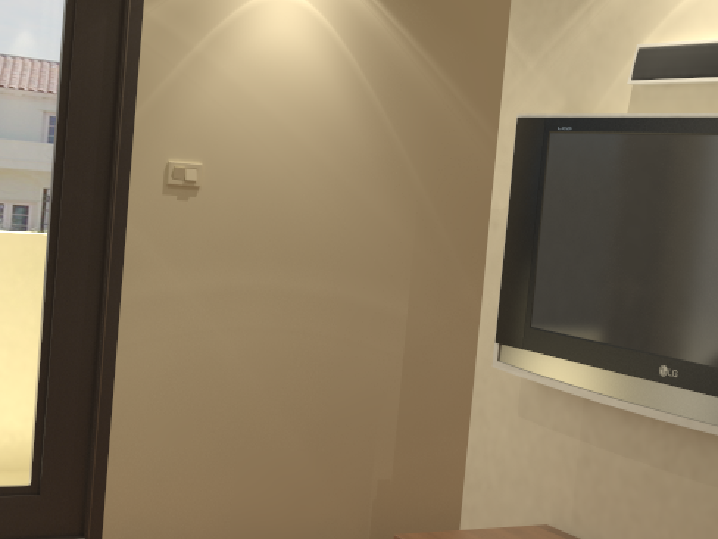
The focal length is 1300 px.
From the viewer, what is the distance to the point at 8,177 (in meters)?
4.31

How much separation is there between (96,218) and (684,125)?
6.77 ft

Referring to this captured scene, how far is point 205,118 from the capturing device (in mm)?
4601

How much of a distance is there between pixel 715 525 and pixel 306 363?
195 cm

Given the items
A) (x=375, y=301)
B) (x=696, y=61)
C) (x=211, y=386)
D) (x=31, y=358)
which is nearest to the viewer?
(x=696, y=61)

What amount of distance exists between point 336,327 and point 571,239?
4.93ft

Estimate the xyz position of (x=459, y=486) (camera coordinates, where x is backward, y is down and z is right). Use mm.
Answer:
(-5361, 887, 409)

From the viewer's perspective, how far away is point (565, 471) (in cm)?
382

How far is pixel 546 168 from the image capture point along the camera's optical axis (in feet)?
12.4

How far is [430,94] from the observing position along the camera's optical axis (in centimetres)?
509

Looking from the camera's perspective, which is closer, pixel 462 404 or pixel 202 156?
pixel 202 156

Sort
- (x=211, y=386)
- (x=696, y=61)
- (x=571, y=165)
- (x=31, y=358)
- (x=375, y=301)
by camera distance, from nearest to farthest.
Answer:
(x=696, y=61) < (x=571, y=165) < (x=31, y=358) < (x=211, y=386) < (x=375, y=301)

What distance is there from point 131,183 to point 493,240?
50.0 inches

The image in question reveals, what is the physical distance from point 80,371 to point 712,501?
86.0 inches

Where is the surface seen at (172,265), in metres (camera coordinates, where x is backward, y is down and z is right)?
(-4.59, -0.01, -0.66)

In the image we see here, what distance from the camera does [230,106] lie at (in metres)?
4.65

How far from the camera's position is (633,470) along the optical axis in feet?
11.8

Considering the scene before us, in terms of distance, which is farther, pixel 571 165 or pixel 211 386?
pixel 211 386

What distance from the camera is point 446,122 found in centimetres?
514

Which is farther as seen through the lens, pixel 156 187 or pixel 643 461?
pixel 156 187

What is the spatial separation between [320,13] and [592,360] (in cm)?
187

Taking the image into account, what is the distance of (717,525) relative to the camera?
3.33m

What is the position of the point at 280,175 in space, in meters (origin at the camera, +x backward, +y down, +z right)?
(-4.78, -0.34, -0.29)
